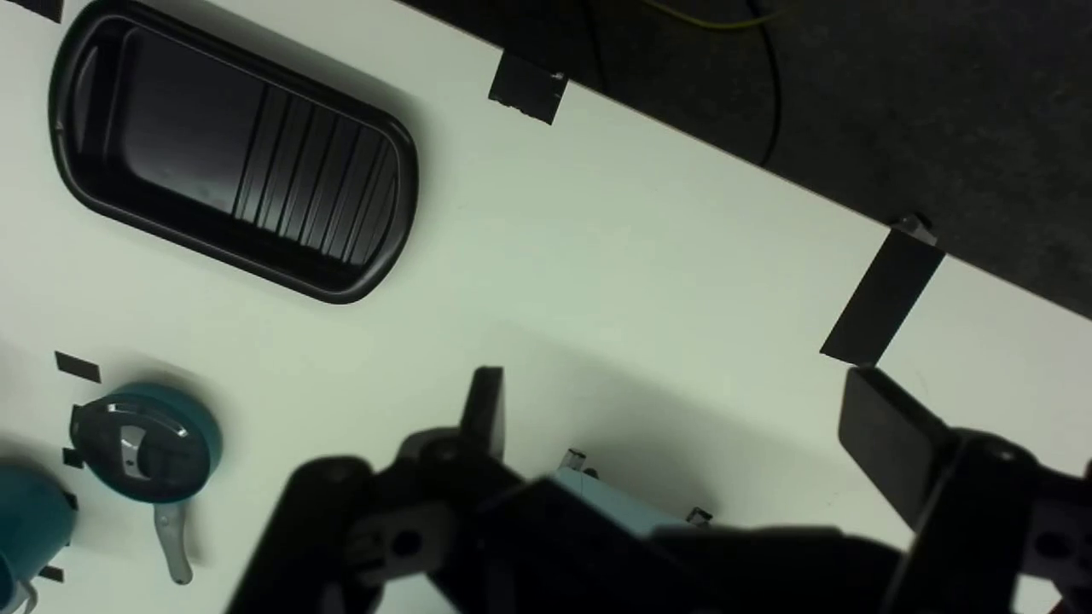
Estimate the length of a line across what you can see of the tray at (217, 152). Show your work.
Actual span ≈ 15.1 cm
Edges: (187, 246), (269, 62)
Span in pixels = √((269 − 187)² + (246 − 62)²) = 201 px
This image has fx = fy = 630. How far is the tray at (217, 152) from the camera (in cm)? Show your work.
Depth = focal length × actual span / span in pixels = 630 × 15.1 / 201 = 47.3 cm
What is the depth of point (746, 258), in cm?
49.0
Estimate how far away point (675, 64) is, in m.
1.175
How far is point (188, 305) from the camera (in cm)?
51.6
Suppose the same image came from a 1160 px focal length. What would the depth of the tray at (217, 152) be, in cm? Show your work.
Depth = focal length × actual span / span in pixels = 1160 × 15.1 / 201 = 87.1 cm
